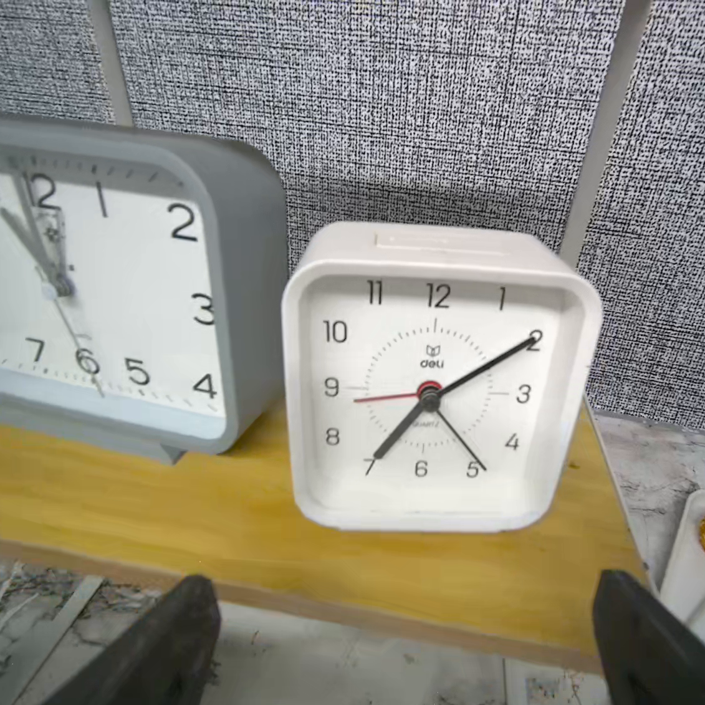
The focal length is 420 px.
Q: Which horizontal and vertical shift centers the end effector on the small white clock at pixel (x=443, y=325) in cm? Answer in JSON. Positive means right and up.
A: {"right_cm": 1, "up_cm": 5}
Q: Fingertips: closer than 25cm to the dial at pixel (x=61, y=245)? Answer in JSON.
A: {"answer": true}
Q: find the forward offset of the small white clock at pixel (x=443, y=325) from the fingertips along the gripper's axis
Give it in cm. Answer in JSON.
A: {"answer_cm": 4}
